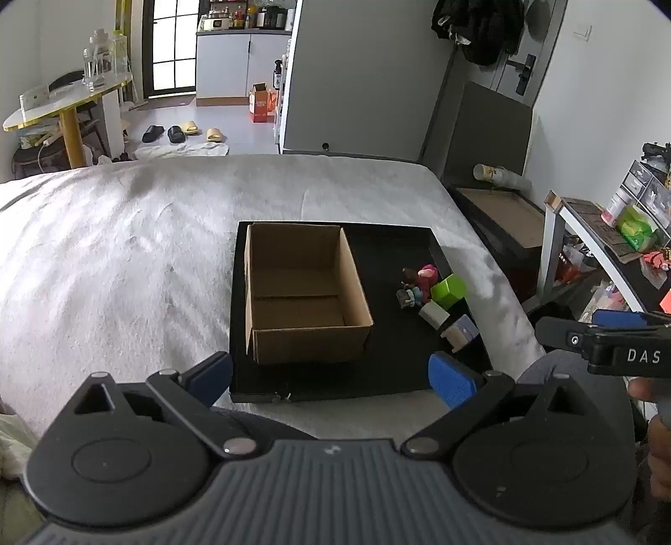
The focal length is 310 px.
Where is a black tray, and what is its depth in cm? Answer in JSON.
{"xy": [394, 252], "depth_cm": 63.6}
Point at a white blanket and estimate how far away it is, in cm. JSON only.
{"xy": [126, 260], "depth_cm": 51.2}
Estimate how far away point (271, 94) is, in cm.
208.4
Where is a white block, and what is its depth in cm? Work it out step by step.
Location: (434, 315)
Endpoints: (423, 305), (443, 322)
Apparent size = sqrt((443 - 423)^2 + (322 - 305)^2) = 26 px
Physical size: about 4.6 cm
Depth = focal length * physical size / apparent size = 310 * 4.6 / 26 = 54.8 cm
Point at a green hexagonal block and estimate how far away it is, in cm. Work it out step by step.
Location: (450, 289)
Endpoints: (440, 281), (456, 302)
Apparent size = sqrt((456 - 440)^2 + (302 - 281)^2) = 26 px
Physical size: about 4.7 cm
Depth = focal length * physical size / apparent size = 310 * 4.7 / 26 = 56.0 cm
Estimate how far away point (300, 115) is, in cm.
163.4
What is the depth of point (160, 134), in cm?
189.4
